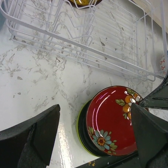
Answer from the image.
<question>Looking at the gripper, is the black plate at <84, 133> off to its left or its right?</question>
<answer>Going by the photo, left.</answer>
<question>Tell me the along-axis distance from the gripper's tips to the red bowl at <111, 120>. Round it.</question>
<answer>Roughly 8 centimetres ahead of the tips.</answer>
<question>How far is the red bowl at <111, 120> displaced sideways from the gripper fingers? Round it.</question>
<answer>Approximately 4 centimetres right.</answer>
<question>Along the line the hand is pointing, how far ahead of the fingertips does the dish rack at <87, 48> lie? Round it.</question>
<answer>17 centimetres along the approach axis.</answer>
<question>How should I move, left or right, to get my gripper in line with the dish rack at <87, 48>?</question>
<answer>Left, judging by the image.</answer>
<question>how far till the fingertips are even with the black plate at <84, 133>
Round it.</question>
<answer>Estimated 5 centimetres.</answer>
